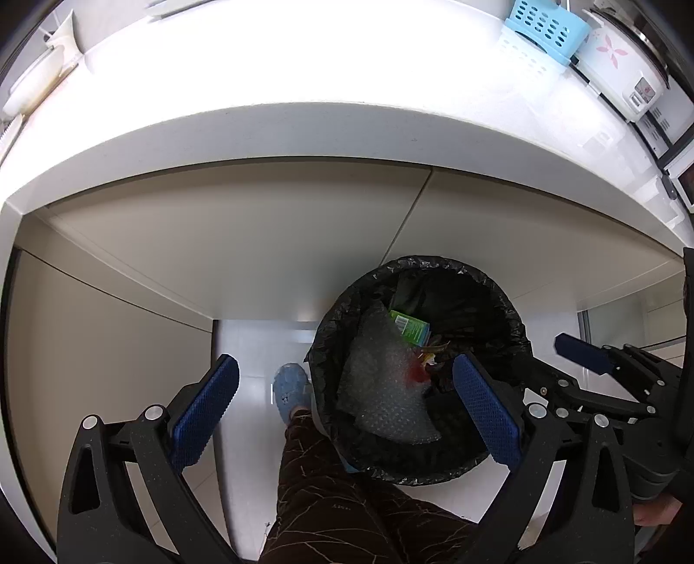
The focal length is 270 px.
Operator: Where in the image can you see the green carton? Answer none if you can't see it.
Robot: (410, 327)
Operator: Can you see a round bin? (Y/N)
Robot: Y
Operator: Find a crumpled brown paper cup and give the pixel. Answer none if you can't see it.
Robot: none
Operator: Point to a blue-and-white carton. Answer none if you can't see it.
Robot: none
